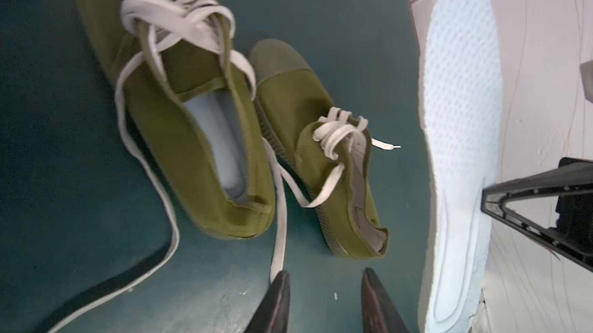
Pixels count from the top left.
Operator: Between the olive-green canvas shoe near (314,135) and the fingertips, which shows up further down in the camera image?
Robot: the fingertips
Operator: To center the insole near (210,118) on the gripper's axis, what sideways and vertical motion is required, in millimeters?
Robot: 91 millimeters to the left and 31 millimeters up
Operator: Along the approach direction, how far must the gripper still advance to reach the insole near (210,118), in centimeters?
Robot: 11.4 centimeters
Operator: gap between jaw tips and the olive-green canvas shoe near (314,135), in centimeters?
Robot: 14.6 centimeters
